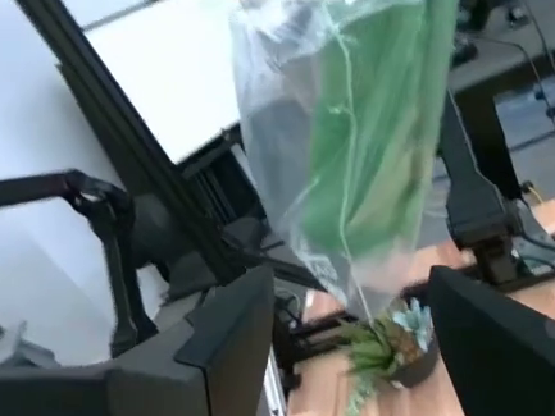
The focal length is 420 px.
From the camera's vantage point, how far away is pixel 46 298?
103.50 inches

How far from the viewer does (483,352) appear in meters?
0.075

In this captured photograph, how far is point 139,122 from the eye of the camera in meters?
0.559

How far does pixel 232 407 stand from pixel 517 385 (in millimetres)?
48

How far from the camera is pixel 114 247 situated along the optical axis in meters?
0.724

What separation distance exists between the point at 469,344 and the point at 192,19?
3.299 m

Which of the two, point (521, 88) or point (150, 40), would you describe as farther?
point (150, 40)

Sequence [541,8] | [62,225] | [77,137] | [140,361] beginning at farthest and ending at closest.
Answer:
[77,137] → [62,225] → [541,8] → [140,361]

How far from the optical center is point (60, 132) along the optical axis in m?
3.004

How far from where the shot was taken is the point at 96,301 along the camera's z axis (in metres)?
2.776

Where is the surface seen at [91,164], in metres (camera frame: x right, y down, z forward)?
(-1.320, -0.312, 3.096)

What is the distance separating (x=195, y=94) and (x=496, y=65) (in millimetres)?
2519

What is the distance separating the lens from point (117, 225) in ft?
2.411

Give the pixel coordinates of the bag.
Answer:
[321, 146]

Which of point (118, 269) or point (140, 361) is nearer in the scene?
point (140, 361)

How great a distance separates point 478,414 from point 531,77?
85.0 cm

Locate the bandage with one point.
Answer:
[378,120]

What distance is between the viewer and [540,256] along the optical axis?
548 millimetres

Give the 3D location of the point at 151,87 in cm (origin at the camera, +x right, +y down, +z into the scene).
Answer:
(-82.2, -79.8, 283.5)
